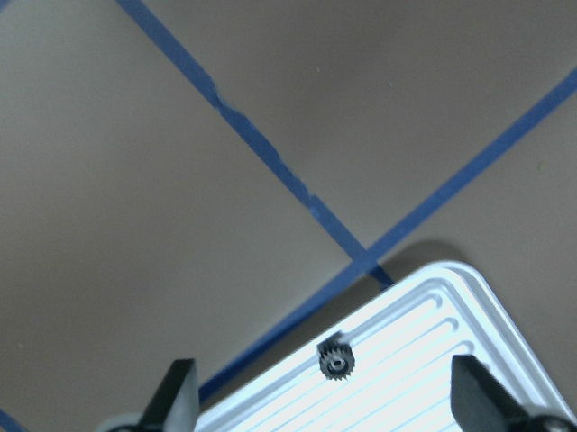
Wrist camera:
Distance from the fingertips to the small black gear at column 335, row 355: 9 cm.
